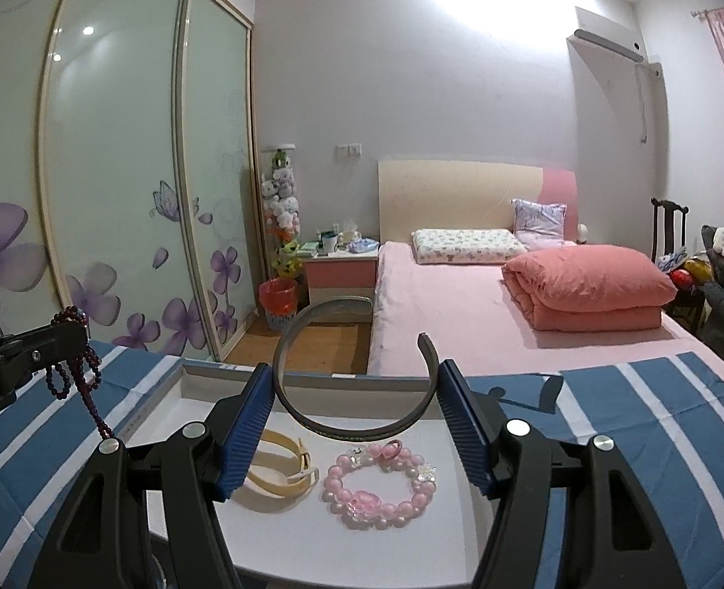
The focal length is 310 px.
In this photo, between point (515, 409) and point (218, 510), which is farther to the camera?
point (515, 409)

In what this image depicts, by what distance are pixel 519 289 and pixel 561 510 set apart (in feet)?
3.98

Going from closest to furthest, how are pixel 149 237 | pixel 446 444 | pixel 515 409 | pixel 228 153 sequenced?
1. pixel 446 444
2. pixel 515 409
3. pixel 149 237
4. pixel 228 153

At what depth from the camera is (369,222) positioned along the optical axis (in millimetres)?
2149

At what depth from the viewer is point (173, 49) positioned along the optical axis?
978mm

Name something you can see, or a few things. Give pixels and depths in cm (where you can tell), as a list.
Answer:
- cream bangle (275, 471)
- striped desk (662, 414)
- pink bracelet (380, 486)
- grey bangle (351, 424)
- tray (194, 381): 32.7 cm

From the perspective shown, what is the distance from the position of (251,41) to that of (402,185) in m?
1.65

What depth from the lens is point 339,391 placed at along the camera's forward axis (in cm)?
31.2

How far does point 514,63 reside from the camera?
160.7cm

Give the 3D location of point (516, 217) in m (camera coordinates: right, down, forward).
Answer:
(1.045, -0.514, 1.889)

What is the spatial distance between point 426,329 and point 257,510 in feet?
3.08

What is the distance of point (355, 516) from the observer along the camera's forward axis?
7.45 inches

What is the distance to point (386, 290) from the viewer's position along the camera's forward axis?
141.6 centimetres

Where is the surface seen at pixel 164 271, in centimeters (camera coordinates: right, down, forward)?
(-89.9, -10.2, 122.3)

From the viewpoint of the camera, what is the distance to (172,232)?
4.155ft

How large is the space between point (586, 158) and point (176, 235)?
9.092ft

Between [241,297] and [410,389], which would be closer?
[410,389]

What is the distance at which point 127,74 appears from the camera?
75.7 cm
